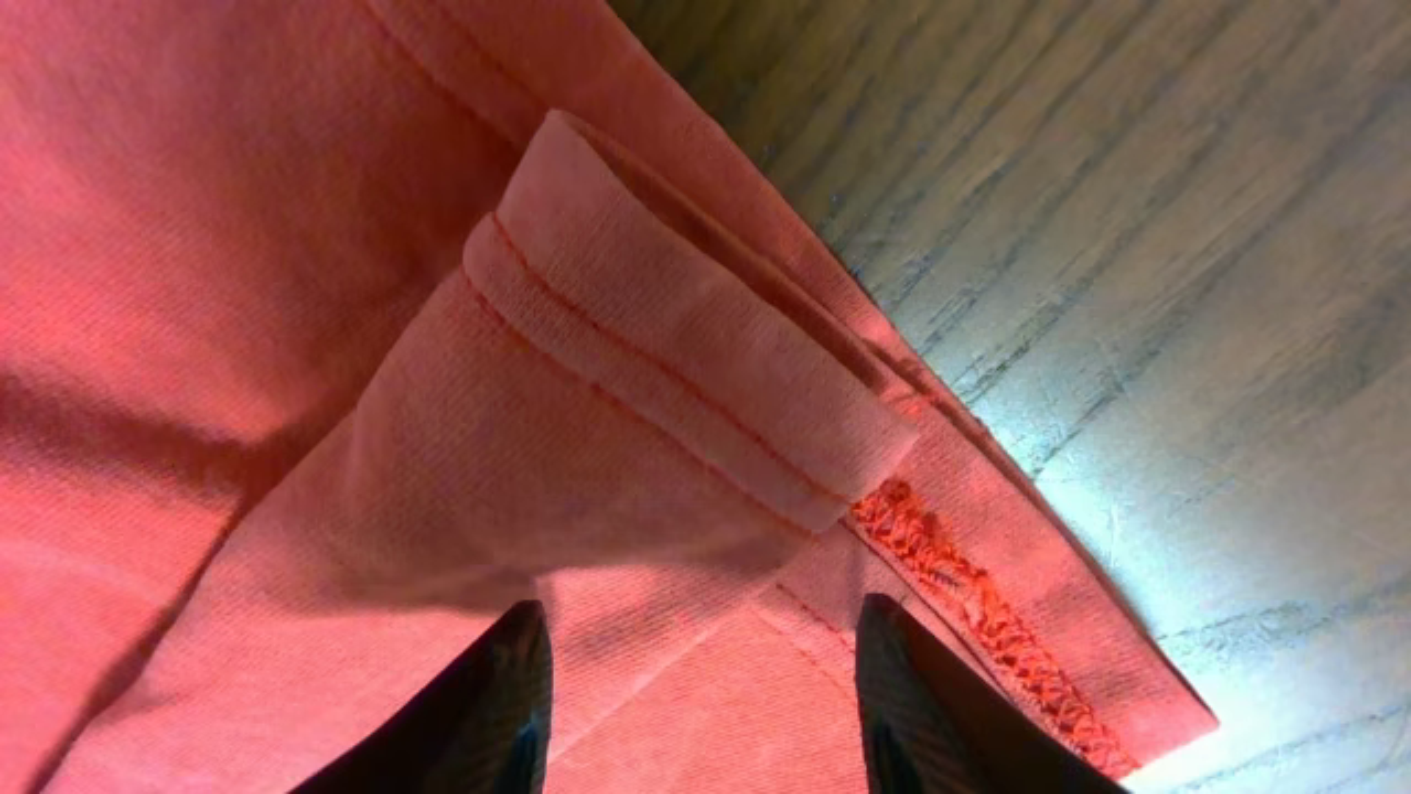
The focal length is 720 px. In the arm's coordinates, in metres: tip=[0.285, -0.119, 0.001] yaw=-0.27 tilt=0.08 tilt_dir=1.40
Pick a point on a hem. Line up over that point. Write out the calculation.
Hem: pixel (878, 457)
Where the gripper would land: (698, 627)
Gap right in the picture ≈ 0.021 m
Gap up in the picture ≈ 0.028 m
Picture right, in the arm's axes = (cos(yaw), sin(yaw)) = (cos(-0.27), sin(-0.27)) = (0.964, -0.267)
Picture up, in the arm's axes = (-sin(yaw), cos(yaw)) = (0.267, 0.964)
Move = gap right · picture right + gap up · picture up = 0.021 · (0.964, -0.267) + 0.028 · (0.267, 0.964) = (0.028, 0.021) m
Goal = tip + move = (0.285, -0.119) + (0.028, 0.021) = (0.313, -0.098) m
Distance to move = √(0.028² + 0.021²) = 0.035 m
Already lined up (within 0.02 m)? 0.035 ≥ 0.02, so no
